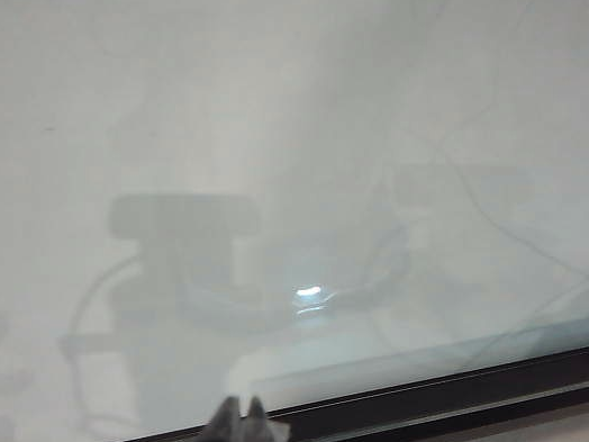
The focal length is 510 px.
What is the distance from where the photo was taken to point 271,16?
35.9 centimetres

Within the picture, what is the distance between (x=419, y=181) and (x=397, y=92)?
67 mm

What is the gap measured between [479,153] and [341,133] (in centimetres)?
10.7

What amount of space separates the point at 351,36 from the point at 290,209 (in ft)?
0.434

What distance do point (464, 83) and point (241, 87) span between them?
16.6cm

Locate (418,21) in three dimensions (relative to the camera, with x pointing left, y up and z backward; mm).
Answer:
(-91, 146, -374)

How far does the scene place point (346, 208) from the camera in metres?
0.373

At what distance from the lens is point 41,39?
0.343 meters

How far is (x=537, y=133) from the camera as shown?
1.284 ft

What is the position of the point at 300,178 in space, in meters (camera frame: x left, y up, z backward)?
(-0.004, 0.031, -0.367)

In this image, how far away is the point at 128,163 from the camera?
0.351m

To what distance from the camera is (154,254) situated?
1.167 feet

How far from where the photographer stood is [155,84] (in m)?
0.351

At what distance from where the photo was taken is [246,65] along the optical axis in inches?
14.11
